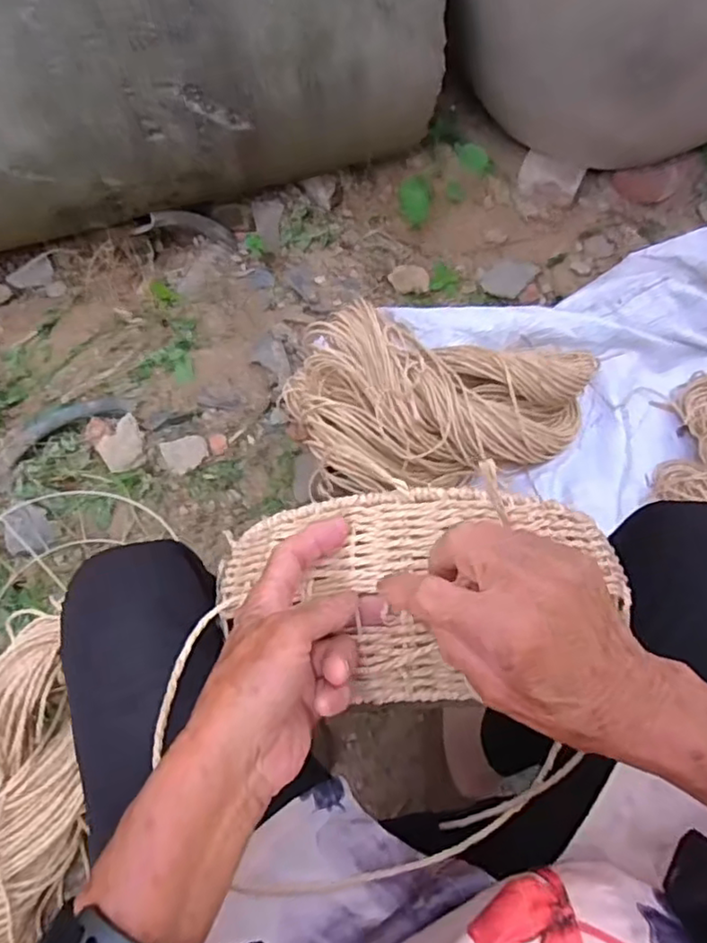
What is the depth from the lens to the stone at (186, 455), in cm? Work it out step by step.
Edges: (162, 460), (208, 448)
Real span across the line of sight ≈ 7.3 cm
Span in pixels = √((208 - 162)² + (460 - 448)²) = 48 px
Focal length ≈ 630 px
Distance from the camera = focal length × real span / span in pixels = 630 × 7.3 / 48 = 95.8 cm
